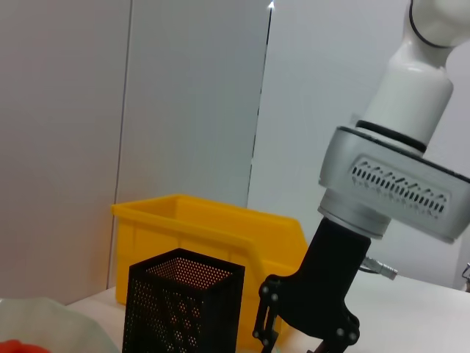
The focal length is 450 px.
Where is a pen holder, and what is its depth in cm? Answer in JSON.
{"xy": [184, 301], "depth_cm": 33.6}
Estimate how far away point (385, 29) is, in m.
0.801
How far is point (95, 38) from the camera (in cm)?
49.6
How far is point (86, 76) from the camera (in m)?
0.493
